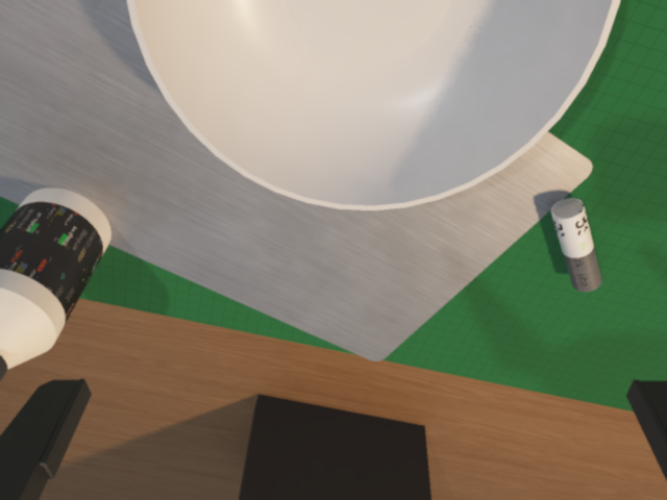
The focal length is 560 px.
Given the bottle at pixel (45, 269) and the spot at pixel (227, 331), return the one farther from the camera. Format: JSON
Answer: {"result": "spot at pixel (227, 331)"}
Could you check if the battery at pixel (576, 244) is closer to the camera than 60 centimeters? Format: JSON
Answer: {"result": true}
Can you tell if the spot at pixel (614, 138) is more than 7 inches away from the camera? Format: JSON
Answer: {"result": true}
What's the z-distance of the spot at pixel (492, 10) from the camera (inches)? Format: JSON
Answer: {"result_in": 10.2}
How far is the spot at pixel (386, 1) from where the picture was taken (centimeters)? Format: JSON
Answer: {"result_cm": 26.4}
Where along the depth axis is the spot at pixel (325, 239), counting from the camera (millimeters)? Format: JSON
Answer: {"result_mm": 365}
